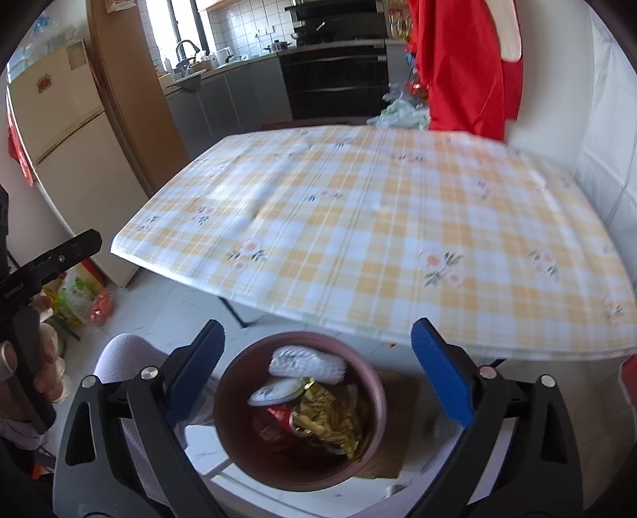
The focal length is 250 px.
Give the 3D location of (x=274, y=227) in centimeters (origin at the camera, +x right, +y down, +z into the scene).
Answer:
(-7.2, -4.5, 39.1)

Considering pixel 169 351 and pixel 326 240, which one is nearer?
pixel 326 240

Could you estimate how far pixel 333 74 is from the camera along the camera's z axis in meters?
1.607

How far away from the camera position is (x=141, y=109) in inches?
33.50

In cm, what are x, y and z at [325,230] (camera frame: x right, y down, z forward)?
(0.9, -3.8, 36.8)

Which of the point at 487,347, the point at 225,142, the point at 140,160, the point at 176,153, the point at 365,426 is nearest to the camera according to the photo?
the point at 487,347

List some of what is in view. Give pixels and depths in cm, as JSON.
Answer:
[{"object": "trash", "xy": [315, 403], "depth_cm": 29.0}, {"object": "table", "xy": [398, 223], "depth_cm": 35.3}, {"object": "brown round bin", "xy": [227, 407], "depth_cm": 31.7}]

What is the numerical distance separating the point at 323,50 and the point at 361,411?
7.180ft

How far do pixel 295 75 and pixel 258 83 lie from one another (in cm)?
36.4

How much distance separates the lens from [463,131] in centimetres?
53.6

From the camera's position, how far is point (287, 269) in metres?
0.327

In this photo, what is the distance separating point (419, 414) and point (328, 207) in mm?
546

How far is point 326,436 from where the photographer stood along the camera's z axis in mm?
249

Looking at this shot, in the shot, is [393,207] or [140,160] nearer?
[393,207]

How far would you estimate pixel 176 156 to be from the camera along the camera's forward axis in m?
1.175

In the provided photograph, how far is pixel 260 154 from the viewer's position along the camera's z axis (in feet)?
2.013

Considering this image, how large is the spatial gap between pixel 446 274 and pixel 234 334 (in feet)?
2.459

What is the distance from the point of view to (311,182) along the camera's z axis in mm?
465
